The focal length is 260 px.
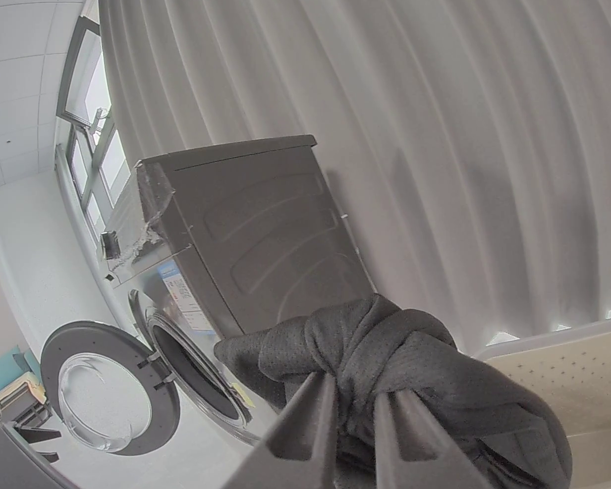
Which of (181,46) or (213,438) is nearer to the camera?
(181,46)

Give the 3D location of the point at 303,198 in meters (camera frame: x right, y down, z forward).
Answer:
(-0.006, -0.091, 0.507)

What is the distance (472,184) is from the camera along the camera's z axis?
0.589 m

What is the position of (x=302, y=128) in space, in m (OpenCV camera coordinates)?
(-0.017, -0.341, 0.718)

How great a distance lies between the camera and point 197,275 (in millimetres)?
320

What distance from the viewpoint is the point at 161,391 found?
2.109 ft

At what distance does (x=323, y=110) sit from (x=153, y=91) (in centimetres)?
92.9

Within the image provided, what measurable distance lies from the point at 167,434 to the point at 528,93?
1.343 metres

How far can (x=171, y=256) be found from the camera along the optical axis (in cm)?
31.0

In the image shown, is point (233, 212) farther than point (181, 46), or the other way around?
point (181, 46)

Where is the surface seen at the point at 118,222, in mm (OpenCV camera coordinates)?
(-315, -31, 389)

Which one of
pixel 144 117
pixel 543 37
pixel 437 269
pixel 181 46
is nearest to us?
pixel 543 37

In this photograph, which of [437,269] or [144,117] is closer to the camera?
[437,269]

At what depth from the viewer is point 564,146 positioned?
1.246ft

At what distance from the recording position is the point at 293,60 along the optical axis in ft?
2.119

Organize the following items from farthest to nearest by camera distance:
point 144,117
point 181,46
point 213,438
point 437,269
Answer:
point 144,117 > point 213,438 > point 181,46 > point 437,269

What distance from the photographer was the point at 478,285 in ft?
2.212

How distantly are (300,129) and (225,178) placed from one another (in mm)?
458

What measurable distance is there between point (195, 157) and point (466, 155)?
2.054ft

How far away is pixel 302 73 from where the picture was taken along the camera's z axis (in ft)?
2.150

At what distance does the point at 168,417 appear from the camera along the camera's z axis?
2.128 ft

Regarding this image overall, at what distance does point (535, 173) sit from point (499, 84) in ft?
0.766

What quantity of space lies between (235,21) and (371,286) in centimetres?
97.2
